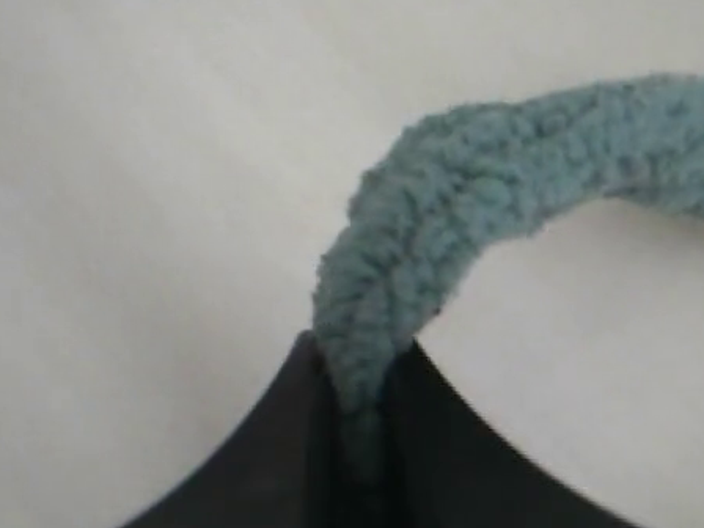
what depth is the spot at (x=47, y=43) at approx. 258 mm
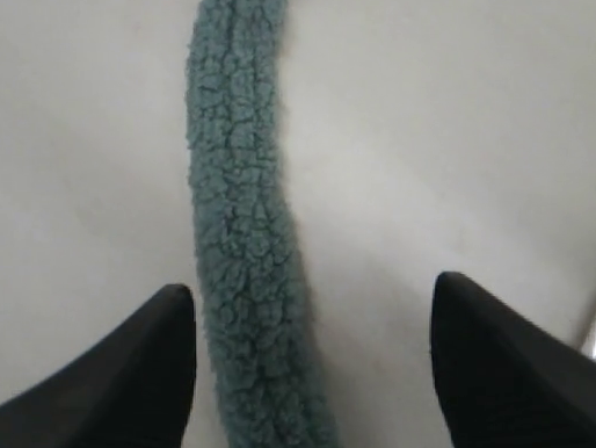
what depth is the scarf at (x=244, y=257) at approx. 172 mm
